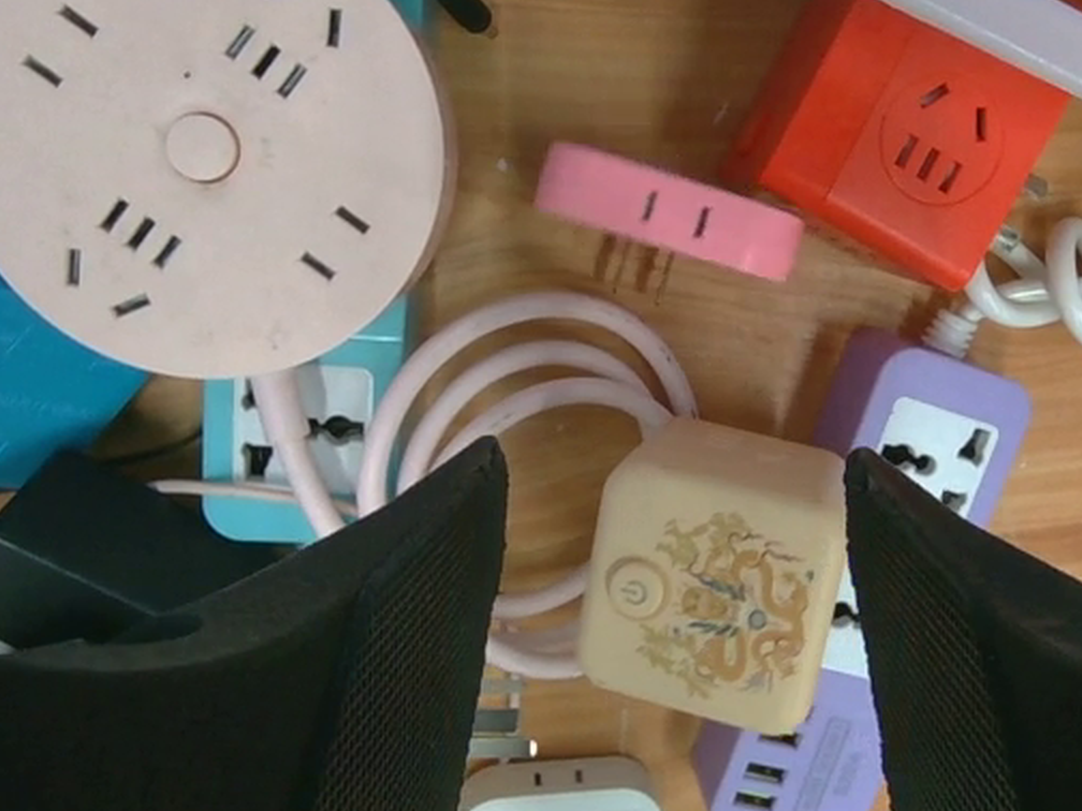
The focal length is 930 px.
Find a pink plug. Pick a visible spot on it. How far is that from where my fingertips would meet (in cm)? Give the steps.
Where the fingertips would meet: at (670, 453), depth: about 14.9 cm
Pink plug: at (610, 194), depth: about 23.2 cm
Forward = object depth - fingertip depth = 23.2 - 14.9 = 8.3 cm
Right of the fingertips: about -1.5 cm
Down from the fingertips: about -5.4 cm
Straight-line distance = sqrt(forward^2 + right^2 + down^2) = sqrt(8.3^2 + (-1.5)^2 + (-5.4)^2) = 10.0 cm
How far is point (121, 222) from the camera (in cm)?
19.5
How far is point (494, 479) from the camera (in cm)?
13.9
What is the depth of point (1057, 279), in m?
0.259
